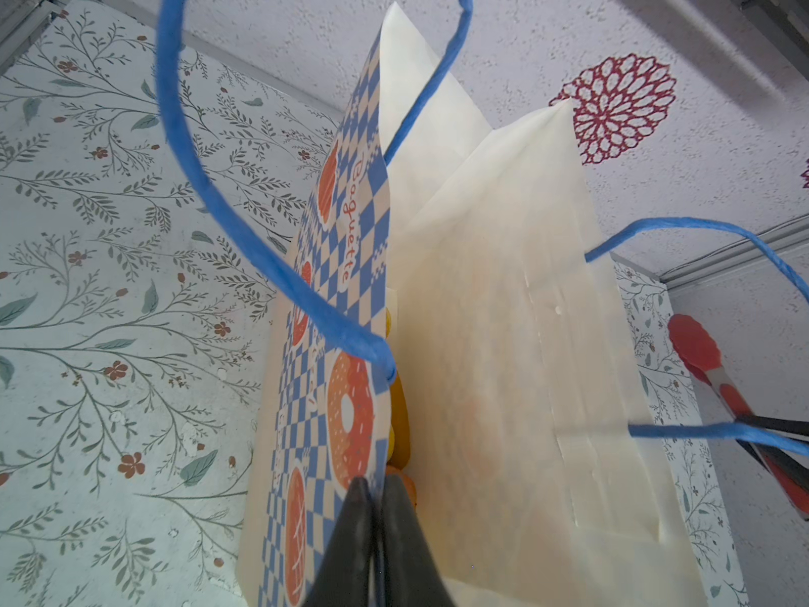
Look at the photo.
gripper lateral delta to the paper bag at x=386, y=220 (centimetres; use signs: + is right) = 0.3
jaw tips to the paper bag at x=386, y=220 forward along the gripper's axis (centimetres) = 4.6
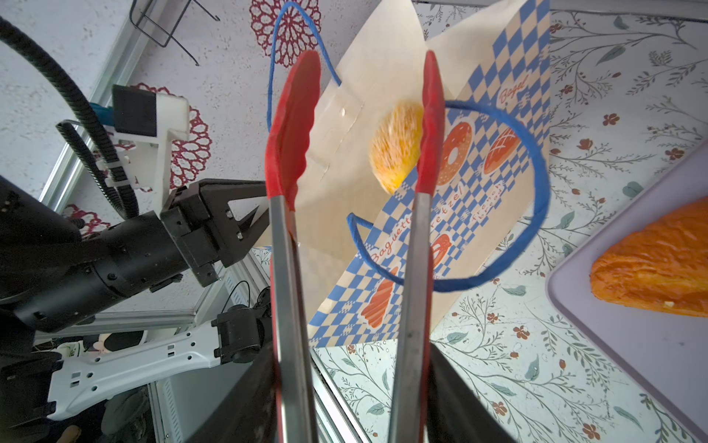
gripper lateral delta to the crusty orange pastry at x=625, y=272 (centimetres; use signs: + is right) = 30.0
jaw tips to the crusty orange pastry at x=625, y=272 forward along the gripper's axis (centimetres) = 14.8
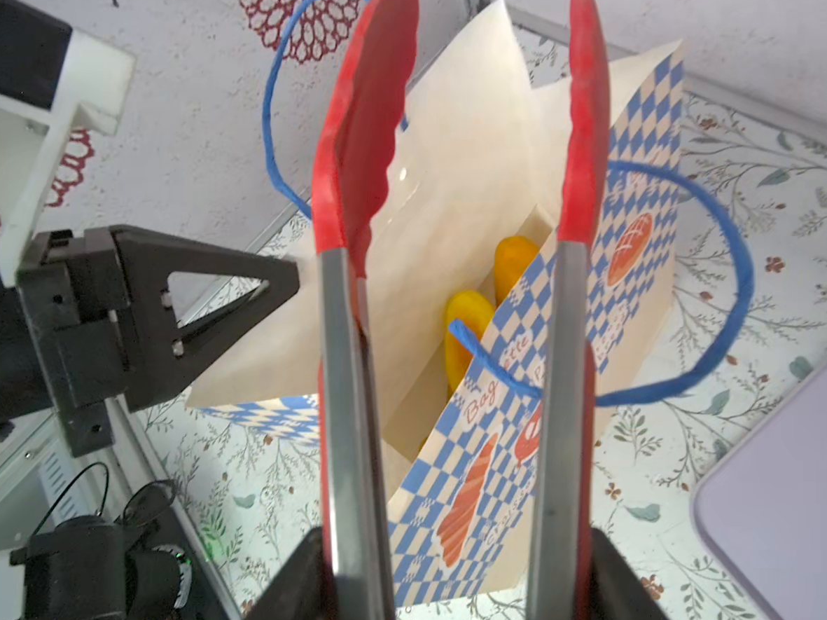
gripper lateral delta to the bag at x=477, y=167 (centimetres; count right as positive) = 1.8
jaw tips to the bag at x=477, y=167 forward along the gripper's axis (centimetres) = 26.2
